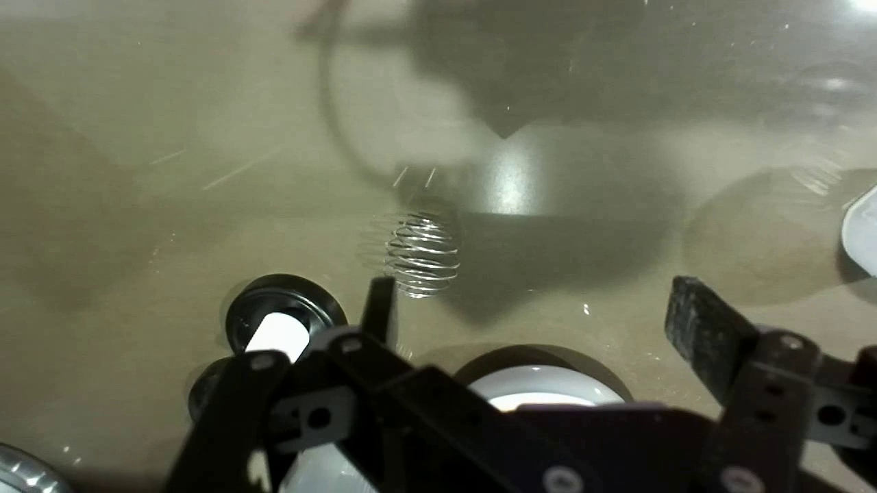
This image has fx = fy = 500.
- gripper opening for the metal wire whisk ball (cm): 5.2
